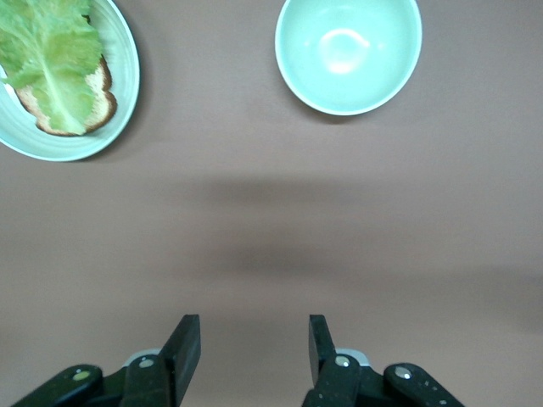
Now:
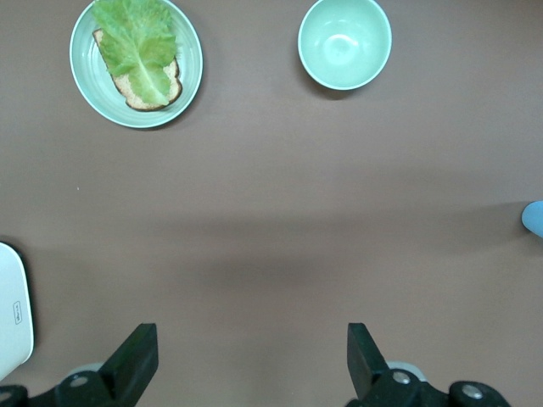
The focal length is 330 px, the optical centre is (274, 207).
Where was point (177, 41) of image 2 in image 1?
[108, 38]
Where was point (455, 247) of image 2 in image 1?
[497, 329]
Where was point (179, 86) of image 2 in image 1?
[110, 103]
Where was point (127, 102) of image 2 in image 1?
[39, 124]
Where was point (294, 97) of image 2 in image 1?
[276, 119]
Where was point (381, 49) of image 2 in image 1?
[405, 52]
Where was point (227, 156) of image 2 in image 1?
[182, 199]
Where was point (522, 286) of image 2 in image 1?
out of view
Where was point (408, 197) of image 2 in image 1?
[434, 261]
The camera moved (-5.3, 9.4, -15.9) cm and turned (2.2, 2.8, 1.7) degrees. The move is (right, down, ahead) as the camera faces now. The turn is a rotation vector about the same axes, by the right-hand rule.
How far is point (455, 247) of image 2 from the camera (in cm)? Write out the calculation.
Same point in image 1: (497, 329)
Lens distortion: small
Corrected for the turn = (497, 329) rotated by (-2.2, -2.8, -1.7) degrees = (481, 333)
Shift in y = 333 − 247 = 86 px
Pixels from centre = 333 − 207 = 126 px
Depth = (focal length × move down − pixels from centre × move ahead) ÷ shift = (330 × 9.4 − 126 × (-15.9)) ÷ 86 = (3102 − (-2003.4)) ÷ 86 = 5105.4 ÷ 86 = 59.4 cm
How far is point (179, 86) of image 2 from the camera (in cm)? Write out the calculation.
Same point in image 1: (110, 103)
Lens distortion: small
Corrected for the turn = (110, 103) rotated by (-2.2, -2.8, -1.7) degrees = (88, 119)
Shift in x = 88 − 179 = -91 px
Pixels from centre = 88 − 274 = -186 px
Depth = (focal length × move right − pixels from centre × move ahead) ÷ shift = (330 × (-5.3) − (-186) × (-15.9)) ÷ (-91) = (-1749 − 2957.4) ÷ (-91) = -4706.4 ÷ (-91) = 51.7 cm
